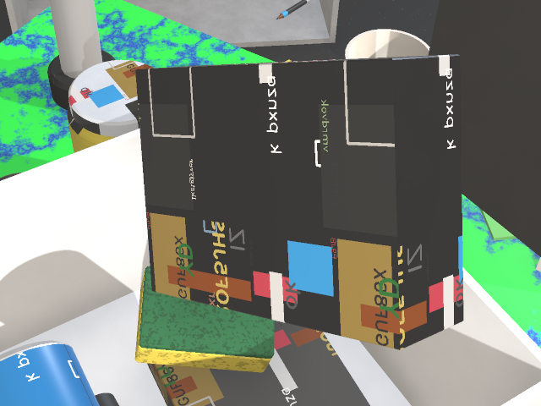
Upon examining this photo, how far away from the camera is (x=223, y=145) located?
52.7 centimetres

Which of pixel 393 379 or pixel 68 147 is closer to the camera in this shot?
pixel 393 379

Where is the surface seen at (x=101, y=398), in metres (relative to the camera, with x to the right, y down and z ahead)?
(-0.118, 0.137, 0.615)

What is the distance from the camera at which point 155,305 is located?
0.62 meters

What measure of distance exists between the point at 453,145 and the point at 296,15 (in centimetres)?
214.2

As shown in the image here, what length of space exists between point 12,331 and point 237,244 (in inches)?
9.37

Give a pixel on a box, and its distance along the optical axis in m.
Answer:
(309, 191), 0.485 m

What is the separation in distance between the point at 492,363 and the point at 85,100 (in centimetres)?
35.1

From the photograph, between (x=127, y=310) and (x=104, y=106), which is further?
(x=127, y=310)

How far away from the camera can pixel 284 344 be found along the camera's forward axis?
66.1 cm

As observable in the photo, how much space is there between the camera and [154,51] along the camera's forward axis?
94.5 centimetres

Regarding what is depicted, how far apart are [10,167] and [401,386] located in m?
0.41

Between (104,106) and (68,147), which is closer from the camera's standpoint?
(104,106)

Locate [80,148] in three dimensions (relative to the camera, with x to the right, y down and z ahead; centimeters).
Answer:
(-14.7, -4.2, 68.0)

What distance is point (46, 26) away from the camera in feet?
3.17

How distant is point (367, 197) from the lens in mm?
457

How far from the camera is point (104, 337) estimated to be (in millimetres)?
694

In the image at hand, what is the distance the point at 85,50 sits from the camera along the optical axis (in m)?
0.83
